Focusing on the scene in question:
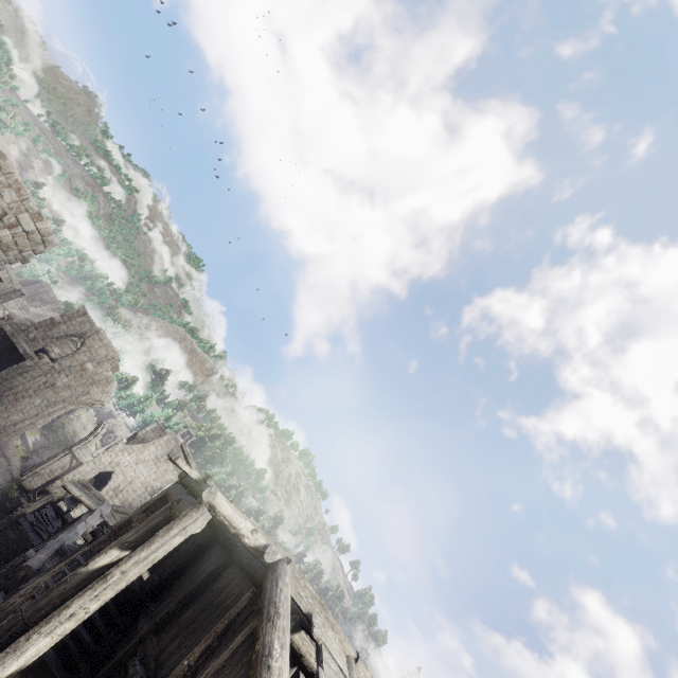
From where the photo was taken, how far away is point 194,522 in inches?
272

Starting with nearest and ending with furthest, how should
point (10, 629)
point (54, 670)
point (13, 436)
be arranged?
point (10, 629)
point (54, 670)
point (13, 436)

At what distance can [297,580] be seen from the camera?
739 cm

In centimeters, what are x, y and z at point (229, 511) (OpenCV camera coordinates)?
(-236, 371, 730)

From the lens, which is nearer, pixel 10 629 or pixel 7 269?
pixel 10 629

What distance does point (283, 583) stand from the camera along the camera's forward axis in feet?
22.4

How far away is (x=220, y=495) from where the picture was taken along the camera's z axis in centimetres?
737

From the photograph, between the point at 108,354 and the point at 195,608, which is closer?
the point at 195,608

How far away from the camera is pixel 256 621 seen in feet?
20.6

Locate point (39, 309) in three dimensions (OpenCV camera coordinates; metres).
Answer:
(-50.38, -4.90, 57.06)

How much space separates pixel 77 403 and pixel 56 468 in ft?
18.4

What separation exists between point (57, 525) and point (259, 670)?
93.0 ft

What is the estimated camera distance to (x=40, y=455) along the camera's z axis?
111 ft

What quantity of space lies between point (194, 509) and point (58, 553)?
10295 mm

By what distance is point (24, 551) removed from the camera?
67.3 feet

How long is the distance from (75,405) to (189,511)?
31.8 m

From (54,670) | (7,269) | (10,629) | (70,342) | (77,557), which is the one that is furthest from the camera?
(70,342)

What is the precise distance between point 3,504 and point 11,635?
79.8ft

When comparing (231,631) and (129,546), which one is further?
(129,546)

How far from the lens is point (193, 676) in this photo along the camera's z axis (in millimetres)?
5906

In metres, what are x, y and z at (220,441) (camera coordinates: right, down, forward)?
(-26.81, 23.20, 76.94)

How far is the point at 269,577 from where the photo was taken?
22.9 ft

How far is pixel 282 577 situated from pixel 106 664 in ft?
16.4
